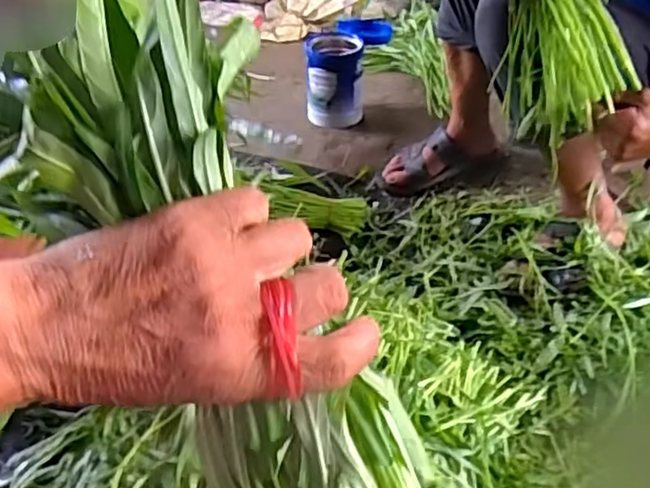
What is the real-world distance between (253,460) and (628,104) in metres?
0.778

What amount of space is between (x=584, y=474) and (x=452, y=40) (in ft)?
2.515

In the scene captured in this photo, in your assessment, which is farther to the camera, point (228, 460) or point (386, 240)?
point (386, 240)

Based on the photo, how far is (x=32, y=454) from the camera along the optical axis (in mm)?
939

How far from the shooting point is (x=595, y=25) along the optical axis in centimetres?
87.6

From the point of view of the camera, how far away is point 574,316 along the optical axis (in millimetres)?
1020

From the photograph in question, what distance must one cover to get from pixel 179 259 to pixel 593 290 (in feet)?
3.175

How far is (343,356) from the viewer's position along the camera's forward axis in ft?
0.818

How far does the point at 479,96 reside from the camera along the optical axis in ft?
4.459

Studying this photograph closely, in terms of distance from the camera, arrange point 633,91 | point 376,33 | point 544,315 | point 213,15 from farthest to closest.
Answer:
point 213,15
point 376,33
point 544,315
point 633,91

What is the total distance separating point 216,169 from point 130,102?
1.68 inches

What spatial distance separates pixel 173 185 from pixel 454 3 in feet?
3.345

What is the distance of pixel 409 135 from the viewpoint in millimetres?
1532

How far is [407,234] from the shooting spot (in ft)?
4.206

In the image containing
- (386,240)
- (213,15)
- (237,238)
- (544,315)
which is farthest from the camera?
(213,15)

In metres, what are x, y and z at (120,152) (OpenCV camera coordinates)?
(-0.081, -0.036, 0.259)

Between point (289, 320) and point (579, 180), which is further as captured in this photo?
point (579, 180)

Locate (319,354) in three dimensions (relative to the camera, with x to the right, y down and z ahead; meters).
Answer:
(-0.002, 0.041, 0.246)

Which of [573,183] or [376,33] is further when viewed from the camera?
[376,33]

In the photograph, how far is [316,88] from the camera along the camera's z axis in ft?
4.939

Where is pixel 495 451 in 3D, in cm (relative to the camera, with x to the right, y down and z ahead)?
(23.2, 28.2, 89.1)

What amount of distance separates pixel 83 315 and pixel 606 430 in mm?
900

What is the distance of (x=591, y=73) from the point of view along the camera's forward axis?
34.03 inches
